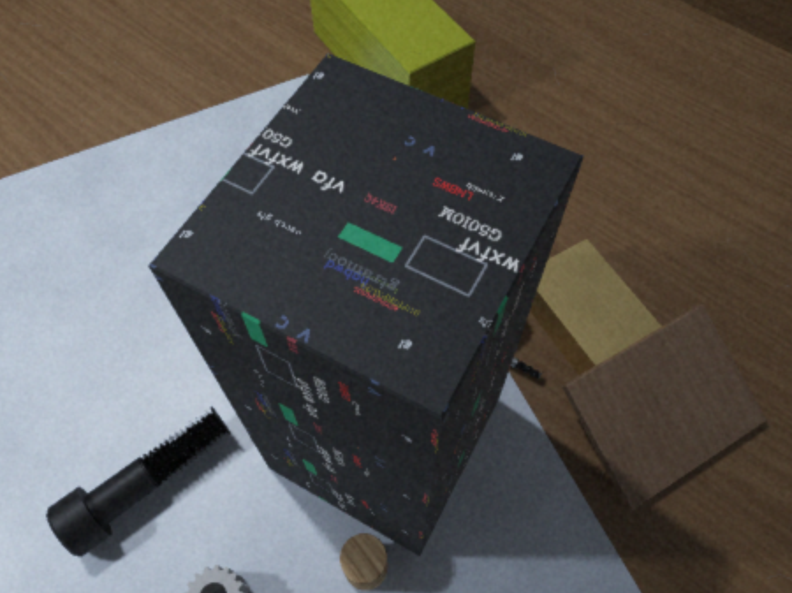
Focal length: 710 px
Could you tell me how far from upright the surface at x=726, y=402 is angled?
about 67 deg

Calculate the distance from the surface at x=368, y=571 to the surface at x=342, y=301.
about 7.8 inches

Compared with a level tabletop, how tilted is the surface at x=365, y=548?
about 0 deg

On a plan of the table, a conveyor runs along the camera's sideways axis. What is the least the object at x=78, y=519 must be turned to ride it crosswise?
about 51 deg

